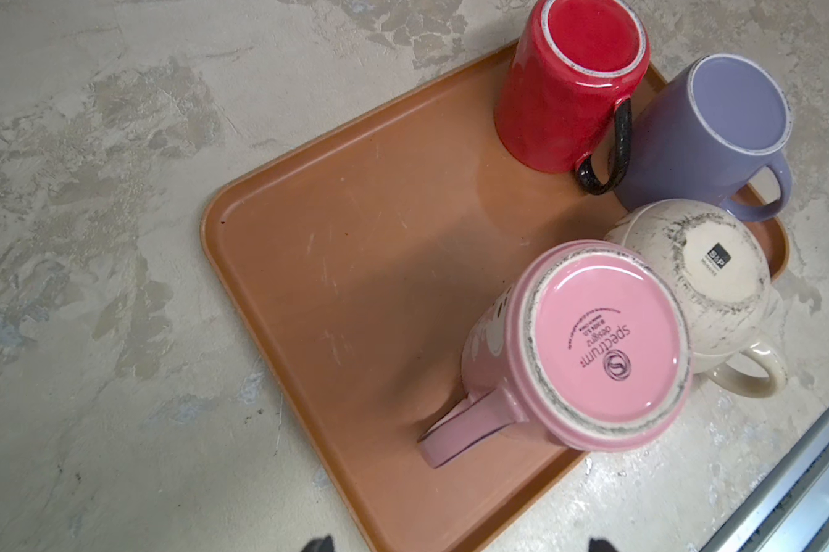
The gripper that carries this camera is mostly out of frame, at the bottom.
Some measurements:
In the picture from the camera on the wrist, what's the up/down difference between the white mug @ <700, 249> and the gripper's direction line?
=> Up by 0.4 cm
How far must the arm move sideways so the gripper is aligned with the white mug @ <700, 249>?
=> Right by 13.3 cm
Looking at the image, how far left or right of the fingertips is the pink mug @ <576, 350>?
=> Right by 5.1 cm
How far apart are the jaw tips and the red mug @ <580, 59>?
=> 26.4 cm
teleop check: sideways distance from claw to the orange tray @ <366, 242>?
=> Left by 6.2 cm
